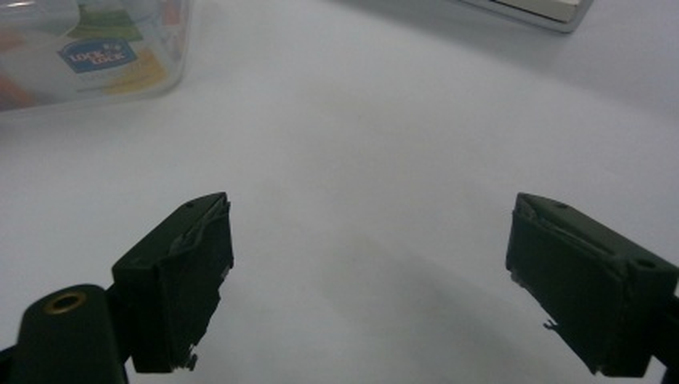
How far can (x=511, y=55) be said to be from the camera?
186 millimetres

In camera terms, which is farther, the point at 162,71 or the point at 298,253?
the point at 162,71

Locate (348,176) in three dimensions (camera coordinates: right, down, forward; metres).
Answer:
(0.004, -0.007, 0.154)

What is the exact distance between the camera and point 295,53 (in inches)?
7.63

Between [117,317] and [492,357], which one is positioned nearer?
[117,317]

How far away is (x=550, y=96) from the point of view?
17.1 cm

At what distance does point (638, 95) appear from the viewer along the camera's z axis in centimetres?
16.9

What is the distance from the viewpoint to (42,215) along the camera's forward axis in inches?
6.08

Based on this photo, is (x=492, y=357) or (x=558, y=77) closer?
(x=492, y=357)

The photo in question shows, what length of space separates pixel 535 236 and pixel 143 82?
192 mm

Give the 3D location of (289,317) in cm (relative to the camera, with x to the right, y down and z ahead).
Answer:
(-1.8, 4.6, 12.7)

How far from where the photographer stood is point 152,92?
18.6 cm

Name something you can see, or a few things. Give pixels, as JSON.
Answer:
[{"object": "container", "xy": [87, 48]}]

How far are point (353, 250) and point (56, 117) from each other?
17.2cm

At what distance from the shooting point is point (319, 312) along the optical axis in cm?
12.7

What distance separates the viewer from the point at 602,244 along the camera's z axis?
2.61 inches

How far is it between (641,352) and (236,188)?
0.457 feet

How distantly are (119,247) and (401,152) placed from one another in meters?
0.128
